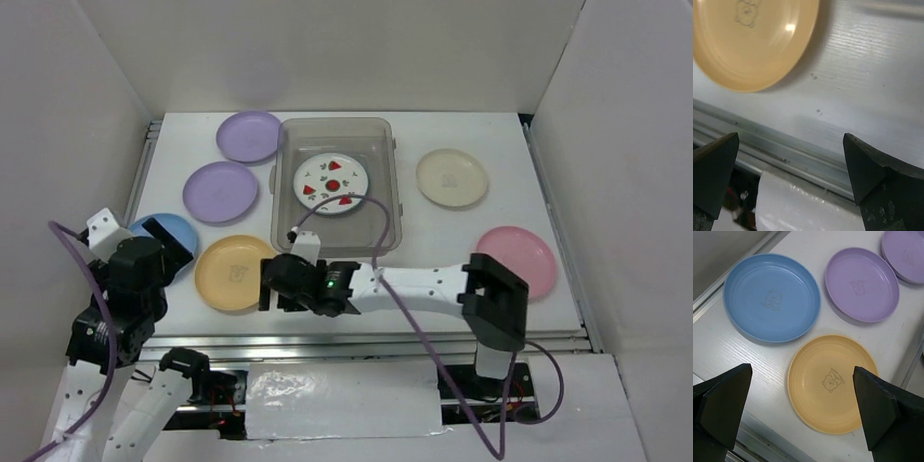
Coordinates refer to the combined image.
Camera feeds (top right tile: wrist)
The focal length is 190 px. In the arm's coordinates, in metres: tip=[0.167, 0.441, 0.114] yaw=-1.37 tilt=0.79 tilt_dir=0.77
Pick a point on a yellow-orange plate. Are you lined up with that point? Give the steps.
Yellow-orange plate: at (742, 38)
Spot straight below the gripper: (828, 115)
Error right in the picture ≈ -0.117 m
Error up in the picture ≈ 0.092 m
Picture right, in the arm's axes = (cos(yaw), sin(yaw)) = (cos(-1.37), sin(-1.37)) = (0.199, -0.980)
Picture up, in the arm's axes = (-sin(yaw), cos(yaw)) = (0.980, 0.199)
Move = error right × picture right + error up × picture up = -0.117 × (0.199, -0.980) + 0.092 × (0.980, 0.199) = (0.067, 0.133) m
New position = tip + move = (0.167, 0.441) + (0.067, 0.133) = (0.234, 0.574) m
Distance to move = √(0.067² + 0.133²) = 0.149 m
Lined up (within 0.02 m)? 0.149 ≥ 0.02, so no
